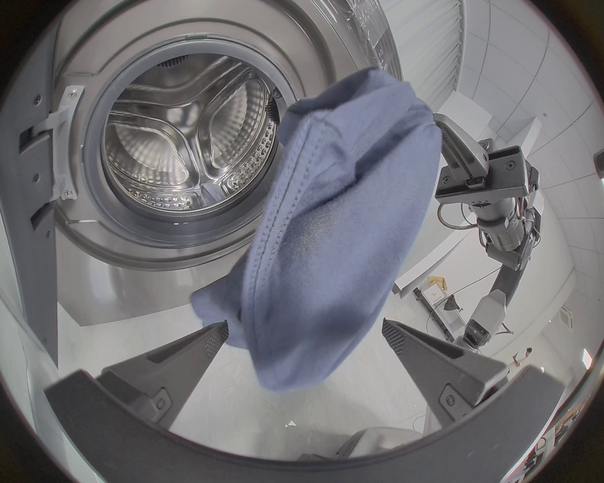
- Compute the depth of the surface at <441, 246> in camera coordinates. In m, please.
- That's 1.327 m.
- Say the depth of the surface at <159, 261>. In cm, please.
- It's 24.6 cm away.
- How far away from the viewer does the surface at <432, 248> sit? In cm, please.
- Looks like 142.7 cm.
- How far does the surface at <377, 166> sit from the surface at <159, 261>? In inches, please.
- Best guess: 14.2 in.
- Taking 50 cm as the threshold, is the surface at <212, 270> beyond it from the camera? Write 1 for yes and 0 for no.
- 0
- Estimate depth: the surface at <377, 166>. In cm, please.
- The depth is 7.3 cm.
